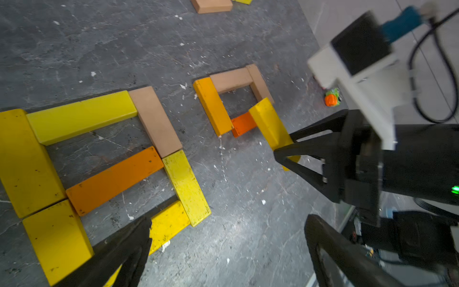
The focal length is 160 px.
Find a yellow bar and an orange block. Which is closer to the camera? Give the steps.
Yellow bar: at (177, 168), depth: about 20.7 cm
Orange block: at (102, 186), depth: about 16.7 cm
Comparison: 16.7 < 20.7
Closer to the camera: orange block
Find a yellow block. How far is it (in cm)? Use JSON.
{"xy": [58, 124], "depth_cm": 16.1}
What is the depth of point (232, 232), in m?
0.235
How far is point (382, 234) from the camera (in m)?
0.324
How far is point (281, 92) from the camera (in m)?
0.374
